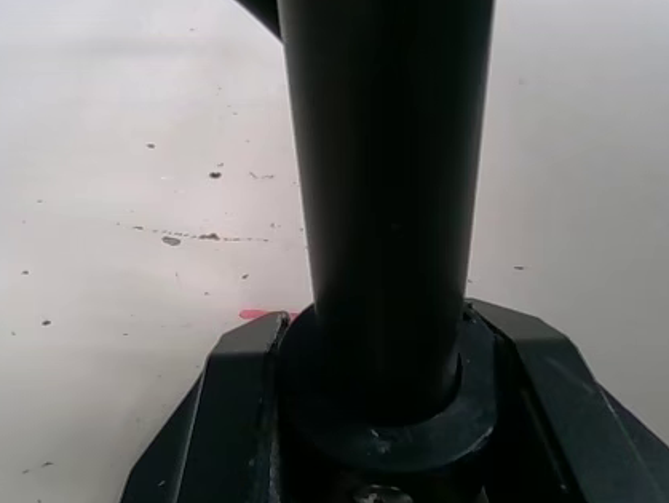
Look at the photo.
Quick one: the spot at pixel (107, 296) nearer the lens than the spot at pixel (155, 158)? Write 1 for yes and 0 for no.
1
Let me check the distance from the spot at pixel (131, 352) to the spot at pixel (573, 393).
They're about 0.073 meters apart.
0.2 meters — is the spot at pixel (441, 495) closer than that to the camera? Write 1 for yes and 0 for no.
1
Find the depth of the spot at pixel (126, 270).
Maybe 0.122 meters.
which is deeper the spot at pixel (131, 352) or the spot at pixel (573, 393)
I think the spot at pixel (131, 352).
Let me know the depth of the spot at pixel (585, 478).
It's roughly 0.060 meters from the lens.
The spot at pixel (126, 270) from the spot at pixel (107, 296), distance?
0.007 meters
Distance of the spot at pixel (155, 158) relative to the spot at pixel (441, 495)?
Close to 0.106 meters.
